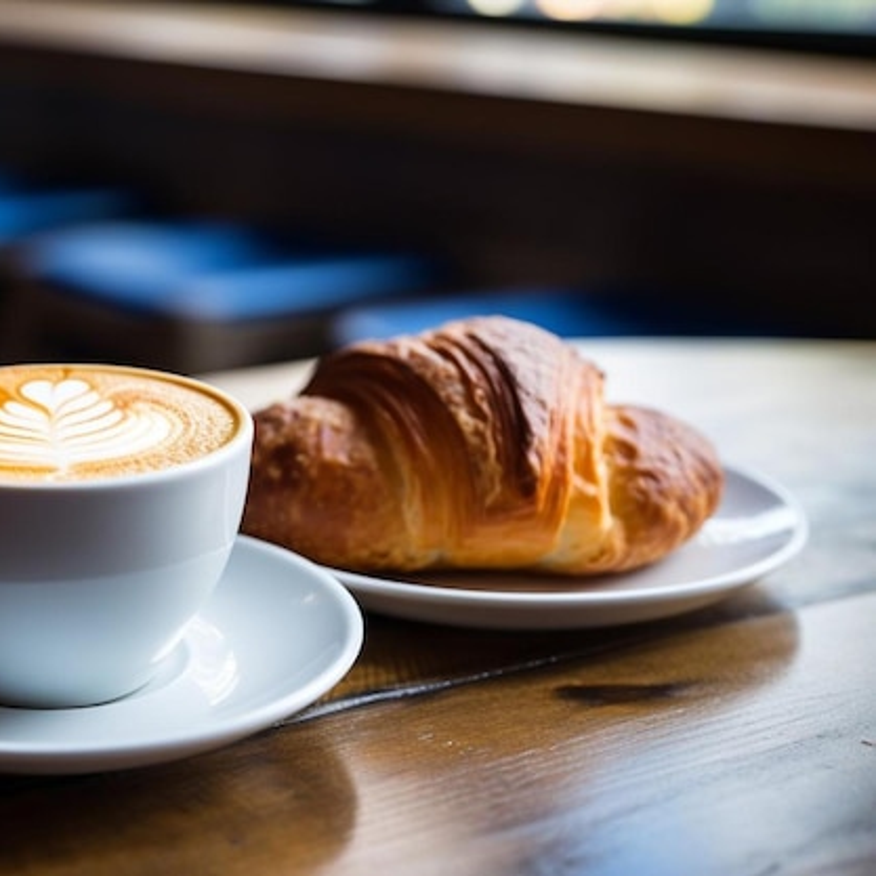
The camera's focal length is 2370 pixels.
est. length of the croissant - 13.2 centimetres
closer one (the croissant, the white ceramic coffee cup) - the white ceramic coffee cup
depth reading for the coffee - 59.7 centimetres
